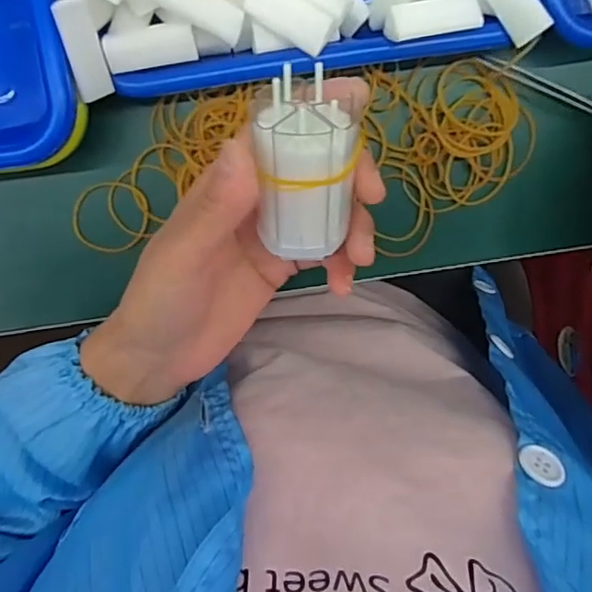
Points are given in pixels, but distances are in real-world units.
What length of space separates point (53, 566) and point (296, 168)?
197mm

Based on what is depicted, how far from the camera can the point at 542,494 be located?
251 millimetres

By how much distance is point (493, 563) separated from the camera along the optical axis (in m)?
0.23

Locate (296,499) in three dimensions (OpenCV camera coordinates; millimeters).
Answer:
(0, 85, 241)

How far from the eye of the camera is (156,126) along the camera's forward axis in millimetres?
315

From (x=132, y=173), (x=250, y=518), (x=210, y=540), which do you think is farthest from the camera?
(x=132, y=173)

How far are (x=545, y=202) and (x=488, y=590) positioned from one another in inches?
8.70

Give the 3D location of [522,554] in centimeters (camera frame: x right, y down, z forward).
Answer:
(8.8, 10.1, 23.1)

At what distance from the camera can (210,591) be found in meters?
0.20

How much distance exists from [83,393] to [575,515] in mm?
222

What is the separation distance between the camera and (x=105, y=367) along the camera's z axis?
10.10 inches

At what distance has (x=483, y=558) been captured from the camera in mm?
229

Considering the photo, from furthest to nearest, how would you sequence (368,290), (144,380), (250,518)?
(368,290)
(144,380)
(250,518)

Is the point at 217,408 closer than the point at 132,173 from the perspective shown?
Yes

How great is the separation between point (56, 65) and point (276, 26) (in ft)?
0.36

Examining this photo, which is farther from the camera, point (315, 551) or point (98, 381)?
point (98, 381)

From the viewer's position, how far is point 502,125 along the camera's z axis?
0.32 meters

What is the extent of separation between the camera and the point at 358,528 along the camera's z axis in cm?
23.5

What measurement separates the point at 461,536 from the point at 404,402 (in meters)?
0.07

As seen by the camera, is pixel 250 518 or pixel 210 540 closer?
pixel 210 540

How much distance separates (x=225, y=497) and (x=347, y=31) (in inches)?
9.46

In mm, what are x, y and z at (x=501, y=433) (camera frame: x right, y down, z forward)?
(98, 65, 279)

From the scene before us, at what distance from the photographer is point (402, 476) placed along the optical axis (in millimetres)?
254
